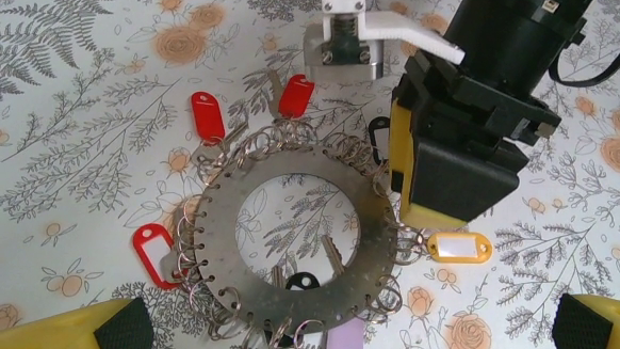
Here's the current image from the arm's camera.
> If you sort the yellow key tag at x=449, y=248 and the red-tagged key at x=299, y=89 by negative x ascending, which is at index 0, the red-tagged key at x=299, y=89 or the yellow key tag at x=449, y=248?
The yellow key tag
> Picture this frame reflected across its horizontal center line. On which side of the red-tagged key at x=299, y=89, left or right, does the yellow key tag at x=449, y=248 land?
Right
> Which side of the photo, bottom or top, should a crop start from so that the red-tagged key at x=299, y=89 disappears before the yellow key tag at x=449, y=248?
Top
